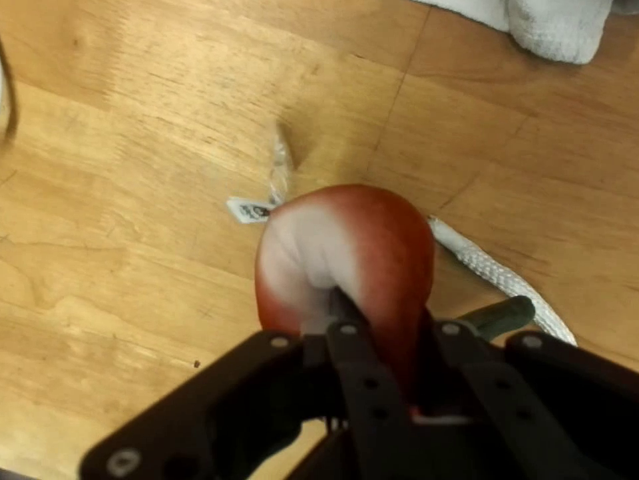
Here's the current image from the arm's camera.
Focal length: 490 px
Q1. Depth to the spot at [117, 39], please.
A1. The camera sees the spot at [117, 39] at a depth of 27.8 centimetres.

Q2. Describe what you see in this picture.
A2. A dark gripper is at a rounded red and white object with a small tag, above a wooden table that also has a white braided cord, a dark green object and some white fabric on it.

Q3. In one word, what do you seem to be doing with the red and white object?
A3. Grasping

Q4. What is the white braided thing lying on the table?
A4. It looks like a piece of white rope or cord.

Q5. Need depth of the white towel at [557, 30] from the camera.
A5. In camera coordinates, the white towel at [557, 30] has a depth of 26.6 centimetres.

